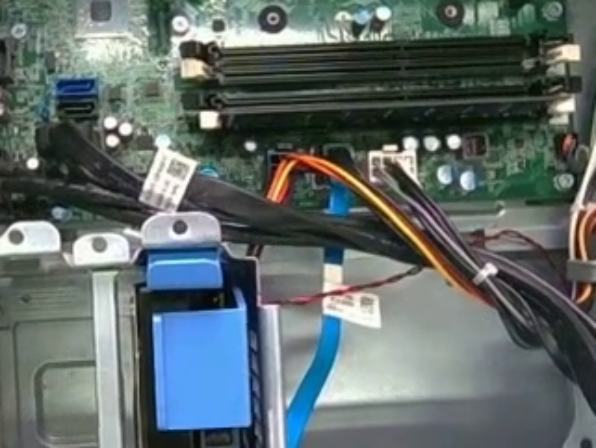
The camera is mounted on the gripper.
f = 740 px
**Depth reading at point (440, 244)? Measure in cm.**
26.2

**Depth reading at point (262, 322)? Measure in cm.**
17.4

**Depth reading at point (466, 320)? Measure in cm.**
33.6

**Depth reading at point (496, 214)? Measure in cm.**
32.7

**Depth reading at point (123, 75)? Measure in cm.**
30.0

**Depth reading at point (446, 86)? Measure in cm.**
31.5

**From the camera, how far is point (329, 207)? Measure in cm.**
27.5

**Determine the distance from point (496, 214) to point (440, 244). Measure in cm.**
7.5

